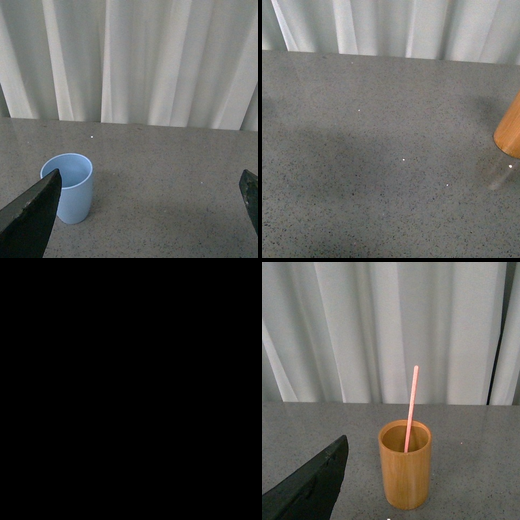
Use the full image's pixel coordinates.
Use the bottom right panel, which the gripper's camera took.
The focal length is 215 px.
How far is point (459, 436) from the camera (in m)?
0.52
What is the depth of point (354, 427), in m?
0.56
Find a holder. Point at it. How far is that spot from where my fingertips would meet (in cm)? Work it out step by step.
Where the fingertips would meet: at (431, 441), depth: about 10.0 cm
Holder: at (405, 477), depth: about 31.5 cm
Forward = object depth - fingertip depth = 31.5 - 10.0 = 21.5 cm
Right of the fingertips: about -2.2 cm
Down from the fingertips: about 10.2 cm
Total distance = sqrt(forward^2 + right^2 + down^2) = sqrt(21.5^2 + (-2.2)^2 + 10.2^2) = 23.9 cm
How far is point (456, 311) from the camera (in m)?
0.51
